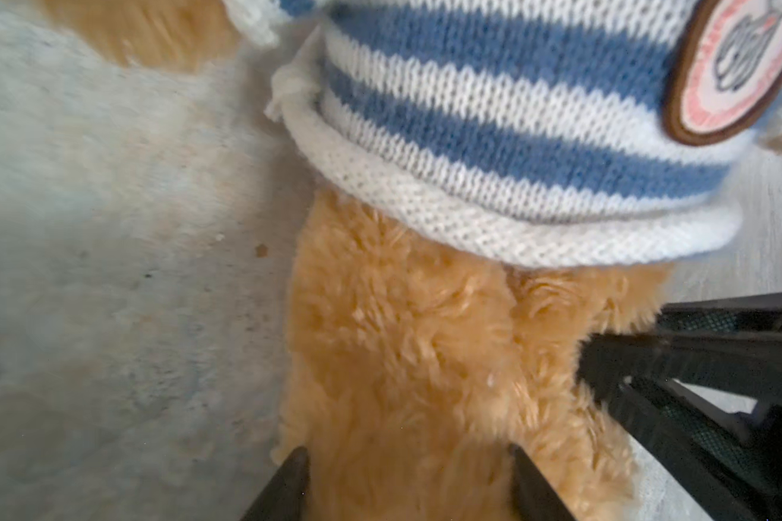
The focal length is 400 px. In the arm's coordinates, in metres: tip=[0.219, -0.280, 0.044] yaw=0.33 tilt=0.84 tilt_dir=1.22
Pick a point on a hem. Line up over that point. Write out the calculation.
Hem: at (503, 223)
Going straight down, the gripper lands at: (401, 468)
Error right in the image ≈ 0.003 m
Error up in the image ≈ 0.051 m
Image right, in the arm's axes = (cos(yaw), sin(yaw)) = (cos(0.33), sin(0.33)) = (0.946, 0.324)
Image up, in the arm's axes = (-sin(yaw), cos(yaw)) = (-0.324, 0.946)
Move = error right × image right + error up × image up = 0.003 × (0.946, 0.324) + 0.051 × (-0.324, 0.946) = (-0.014, 0.049) m
Goal = tip + move = (0.219, -0.280) + (-0.014, 0.049) = (0.205, -0.231) m
Length of the move = √((-0.014)² + 0.049²) = 0.051 m
Lined up to begin with (within 0.02 m)? 0.051 ≥ 0.02, so no
